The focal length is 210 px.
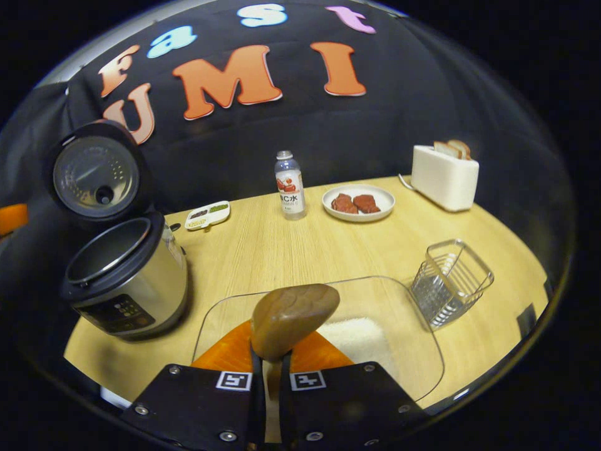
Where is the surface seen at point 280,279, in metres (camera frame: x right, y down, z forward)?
(-0.034, 0.108, 0.343)

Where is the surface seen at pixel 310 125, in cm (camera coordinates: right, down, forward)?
(4.5, -38.3, 60.7)

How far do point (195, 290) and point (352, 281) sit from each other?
0.948 feet

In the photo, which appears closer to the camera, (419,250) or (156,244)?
(156,244)

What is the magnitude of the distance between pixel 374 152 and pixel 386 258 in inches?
20.41

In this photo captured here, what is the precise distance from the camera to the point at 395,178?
0.71 metres

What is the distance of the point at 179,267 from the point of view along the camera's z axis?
0.901 ft

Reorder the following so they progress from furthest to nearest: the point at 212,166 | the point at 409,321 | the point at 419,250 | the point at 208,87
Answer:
the point at 212,166
the point at 208,87
the point at 419,250
the point at 409,321

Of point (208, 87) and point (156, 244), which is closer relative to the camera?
point (156, 244)

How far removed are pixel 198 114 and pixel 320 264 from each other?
0.66 meters

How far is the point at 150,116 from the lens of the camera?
476mm

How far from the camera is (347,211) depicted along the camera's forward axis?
50.4cm

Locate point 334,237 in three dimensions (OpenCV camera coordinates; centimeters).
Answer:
(7.6, 2.8, 43.7)

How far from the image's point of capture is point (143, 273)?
185 mm

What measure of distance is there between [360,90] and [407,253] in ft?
2.04

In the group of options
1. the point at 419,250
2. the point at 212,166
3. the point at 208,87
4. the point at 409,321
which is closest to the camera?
the point at 409,321

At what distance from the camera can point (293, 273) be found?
353 millimetres

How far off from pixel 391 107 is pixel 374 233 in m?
0.57

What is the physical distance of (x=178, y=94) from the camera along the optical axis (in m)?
0.46

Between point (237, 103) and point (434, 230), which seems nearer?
point (434, 230)

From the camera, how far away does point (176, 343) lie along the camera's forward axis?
0.707 ft

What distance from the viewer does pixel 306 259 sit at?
38.3 centimetres

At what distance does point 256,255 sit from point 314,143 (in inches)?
18.99
